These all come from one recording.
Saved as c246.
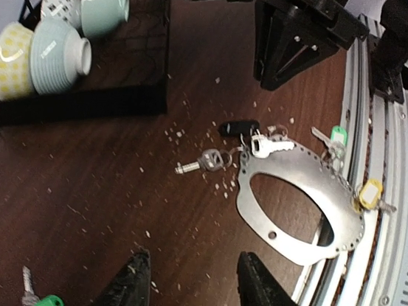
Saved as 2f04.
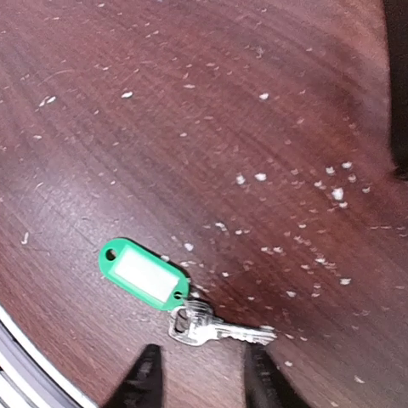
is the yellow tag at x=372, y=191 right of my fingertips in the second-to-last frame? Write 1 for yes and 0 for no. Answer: 1
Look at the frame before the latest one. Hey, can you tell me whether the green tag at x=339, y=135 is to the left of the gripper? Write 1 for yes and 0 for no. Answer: 0
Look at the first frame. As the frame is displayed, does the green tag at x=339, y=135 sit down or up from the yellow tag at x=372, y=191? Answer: up
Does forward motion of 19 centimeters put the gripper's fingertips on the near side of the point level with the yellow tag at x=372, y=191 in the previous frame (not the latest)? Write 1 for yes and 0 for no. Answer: 0
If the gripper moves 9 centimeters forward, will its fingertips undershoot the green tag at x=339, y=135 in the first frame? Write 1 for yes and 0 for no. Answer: 1
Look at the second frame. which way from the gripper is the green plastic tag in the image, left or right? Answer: left
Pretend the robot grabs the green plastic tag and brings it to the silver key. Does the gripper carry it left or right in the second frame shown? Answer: right
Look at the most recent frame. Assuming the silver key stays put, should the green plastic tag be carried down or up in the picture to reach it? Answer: down
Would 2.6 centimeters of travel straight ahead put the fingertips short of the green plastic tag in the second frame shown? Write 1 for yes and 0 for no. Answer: 1
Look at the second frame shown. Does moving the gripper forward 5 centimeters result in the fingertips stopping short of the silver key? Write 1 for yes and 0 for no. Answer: 0
